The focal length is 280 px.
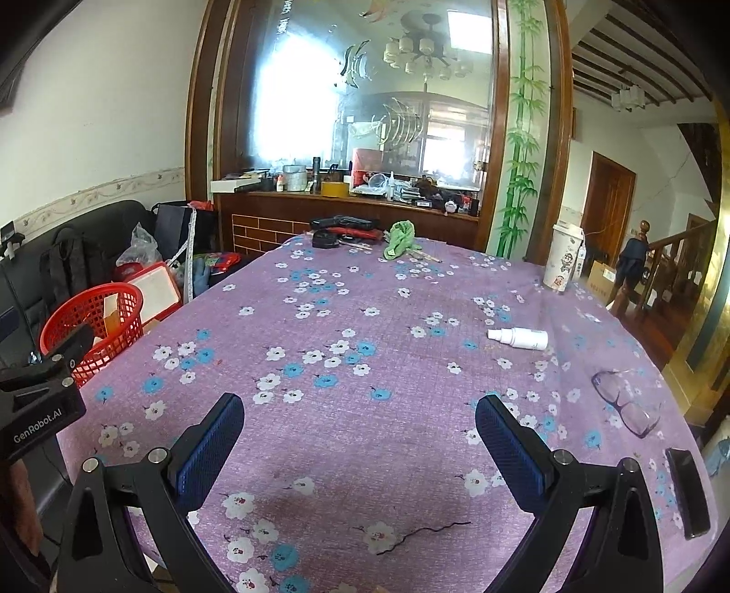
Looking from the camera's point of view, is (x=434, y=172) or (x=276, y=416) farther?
(x=434, y=172)

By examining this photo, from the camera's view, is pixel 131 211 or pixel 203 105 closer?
pixel 131 211

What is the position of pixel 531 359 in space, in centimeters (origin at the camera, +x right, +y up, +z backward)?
(25.3, -6.5, -35.3)

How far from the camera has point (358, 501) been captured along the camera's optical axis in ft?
0.591

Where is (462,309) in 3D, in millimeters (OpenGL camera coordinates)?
(179, 9, -464)

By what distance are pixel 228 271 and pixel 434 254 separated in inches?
32.05

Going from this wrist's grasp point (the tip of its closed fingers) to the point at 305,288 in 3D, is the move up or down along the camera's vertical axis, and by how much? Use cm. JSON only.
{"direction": "up", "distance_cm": 8.4}

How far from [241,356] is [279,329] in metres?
0.074

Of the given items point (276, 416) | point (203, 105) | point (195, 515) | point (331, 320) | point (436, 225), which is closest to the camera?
point (195, 515)

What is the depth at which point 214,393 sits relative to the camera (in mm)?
258

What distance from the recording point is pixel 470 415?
0.863ft

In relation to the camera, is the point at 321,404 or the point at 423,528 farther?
the point at 321,404

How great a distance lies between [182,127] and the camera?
3.862ft

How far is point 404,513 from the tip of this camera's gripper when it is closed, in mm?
126

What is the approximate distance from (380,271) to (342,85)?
0.963 m

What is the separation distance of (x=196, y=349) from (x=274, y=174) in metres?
1.026

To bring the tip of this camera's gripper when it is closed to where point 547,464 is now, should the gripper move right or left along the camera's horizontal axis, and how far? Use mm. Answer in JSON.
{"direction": "right", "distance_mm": 52}

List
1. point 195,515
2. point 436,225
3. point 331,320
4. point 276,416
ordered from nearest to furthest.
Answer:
point 195,515
point 276,416
point 331,320
point 436,225

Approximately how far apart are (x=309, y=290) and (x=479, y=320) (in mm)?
294

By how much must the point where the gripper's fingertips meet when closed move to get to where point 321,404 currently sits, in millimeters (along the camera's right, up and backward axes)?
(-38, -52, -137)

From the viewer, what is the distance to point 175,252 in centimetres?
104.9

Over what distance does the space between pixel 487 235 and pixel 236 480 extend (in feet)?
3.356

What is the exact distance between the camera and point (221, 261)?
110.0cm

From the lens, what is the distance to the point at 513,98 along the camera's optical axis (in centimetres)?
71.3

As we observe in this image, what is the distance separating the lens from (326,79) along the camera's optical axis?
91.0 centimetres

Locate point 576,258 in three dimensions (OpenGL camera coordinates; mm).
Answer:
(553, 144, -546)

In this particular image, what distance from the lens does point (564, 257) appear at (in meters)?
0.551
